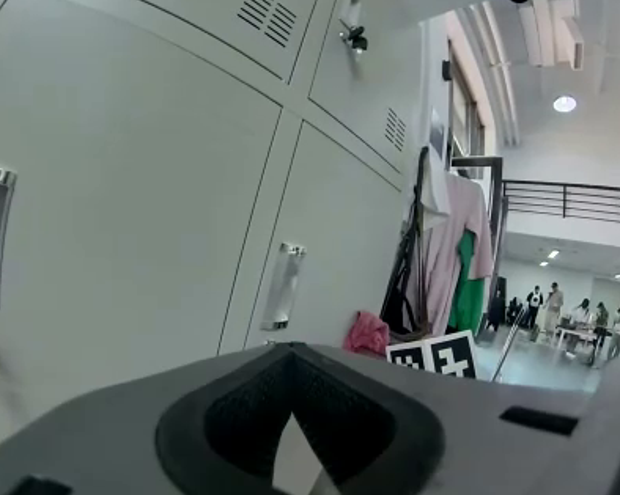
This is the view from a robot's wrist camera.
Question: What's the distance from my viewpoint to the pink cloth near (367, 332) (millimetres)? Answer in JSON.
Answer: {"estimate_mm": 397}

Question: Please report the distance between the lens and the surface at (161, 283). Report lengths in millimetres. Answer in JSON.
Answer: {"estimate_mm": 183}

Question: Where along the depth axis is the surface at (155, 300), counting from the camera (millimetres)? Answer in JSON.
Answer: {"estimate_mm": 181}

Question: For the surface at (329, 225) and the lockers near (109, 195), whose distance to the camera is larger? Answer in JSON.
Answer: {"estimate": "surface at (329, 225)"}

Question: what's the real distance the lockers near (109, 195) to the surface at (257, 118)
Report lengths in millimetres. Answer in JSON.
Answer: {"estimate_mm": 157}

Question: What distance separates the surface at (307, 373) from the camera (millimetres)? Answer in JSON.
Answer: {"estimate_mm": 92}

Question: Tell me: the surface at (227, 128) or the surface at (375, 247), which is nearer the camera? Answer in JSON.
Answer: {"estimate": "surface at (227, 128)"}

